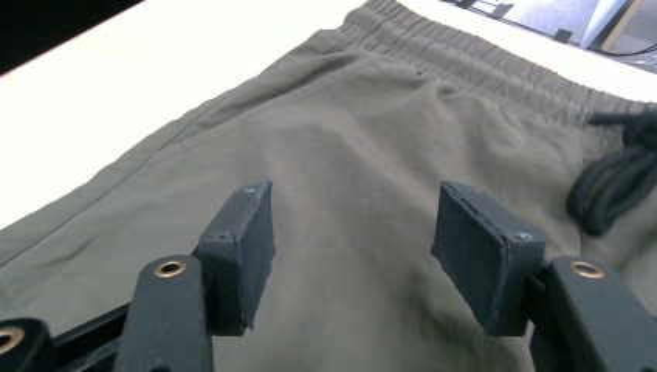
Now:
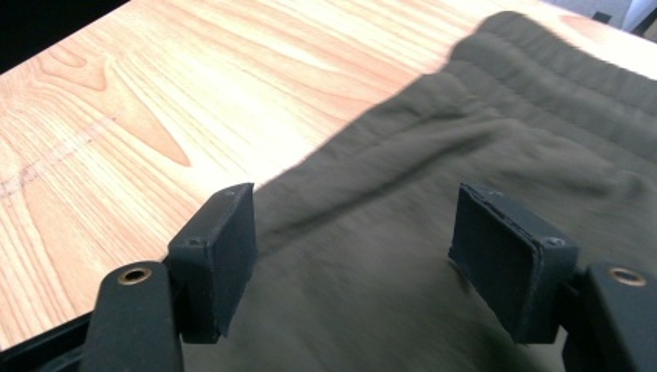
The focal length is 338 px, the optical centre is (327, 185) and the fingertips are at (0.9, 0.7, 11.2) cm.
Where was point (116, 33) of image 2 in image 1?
[126, 26]
